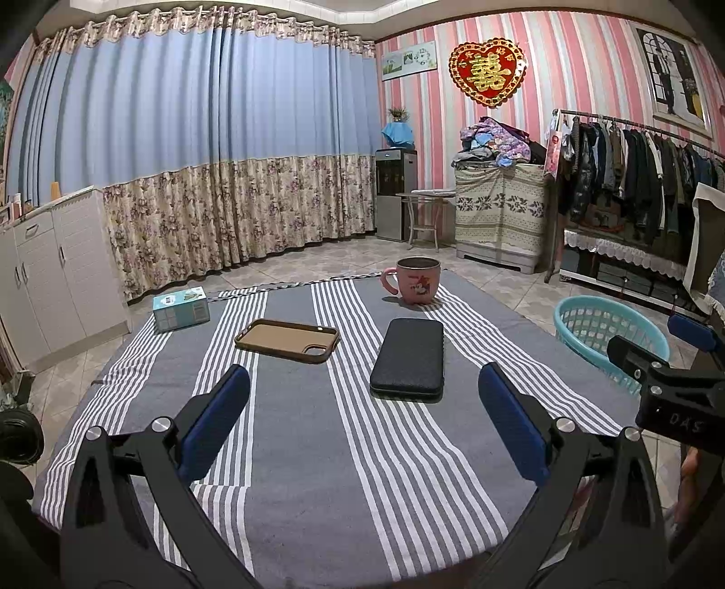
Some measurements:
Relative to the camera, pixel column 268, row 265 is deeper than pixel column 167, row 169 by 0.73 m.
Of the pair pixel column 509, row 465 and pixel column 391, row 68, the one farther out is pixel column 391, row 68.
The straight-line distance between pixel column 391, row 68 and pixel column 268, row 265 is 2.69 m.
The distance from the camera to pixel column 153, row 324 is 0.42 m.
